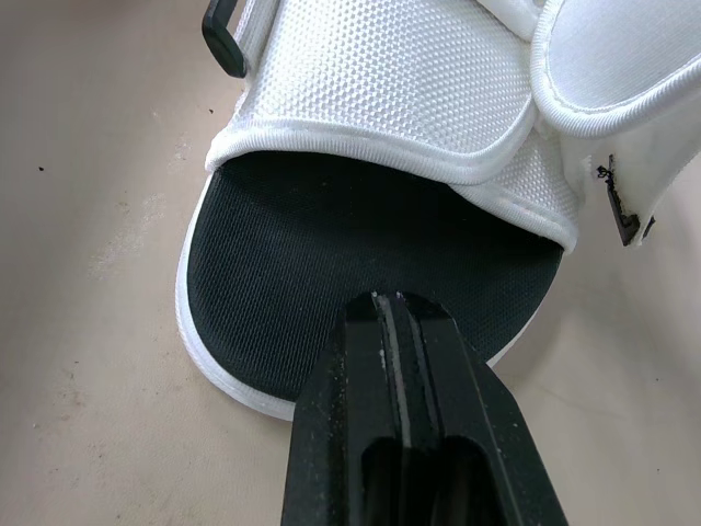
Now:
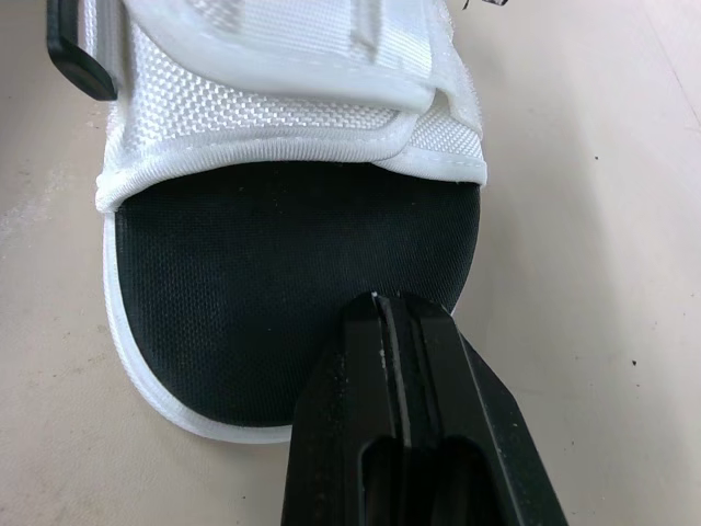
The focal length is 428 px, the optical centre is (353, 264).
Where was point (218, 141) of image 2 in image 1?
moved
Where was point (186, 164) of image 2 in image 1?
moved
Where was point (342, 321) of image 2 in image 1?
on the gripper
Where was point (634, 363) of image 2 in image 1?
out of view
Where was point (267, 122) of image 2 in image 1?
moved
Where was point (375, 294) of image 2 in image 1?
on the gripper
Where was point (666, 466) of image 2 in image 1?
out of view
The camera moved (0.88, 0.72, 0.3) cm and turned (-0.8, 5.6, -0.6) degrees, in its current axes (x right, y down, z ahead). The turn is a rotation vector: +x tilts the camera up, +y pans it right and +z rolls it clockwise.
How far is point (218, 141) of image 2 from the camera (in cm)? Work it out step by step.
In image 1: it moved, so can't triangulate
Estimated depth ~ 7.8 cm
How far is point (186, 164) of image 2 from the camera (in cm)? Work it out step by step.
In image 1: it moved, so can't triangulate
Estimated depth ~ 7.9 cm
